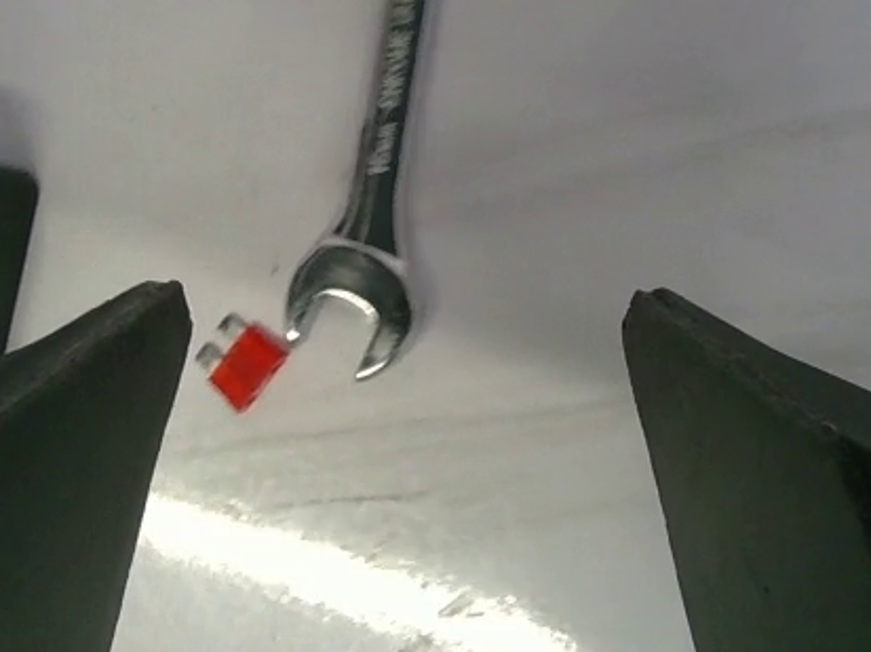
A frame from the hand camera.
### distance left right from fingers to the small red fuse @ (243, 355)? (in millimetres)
39 millimetres left.

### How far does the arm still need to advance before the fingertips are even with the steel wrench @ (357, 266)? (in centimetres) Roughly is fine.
3 centimetres.

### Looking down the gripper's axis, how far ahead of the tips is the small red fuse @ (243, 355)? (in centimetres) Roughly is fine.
2 centimetres.

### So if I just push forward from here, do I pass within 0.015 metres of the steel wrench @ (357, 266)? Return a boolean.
False

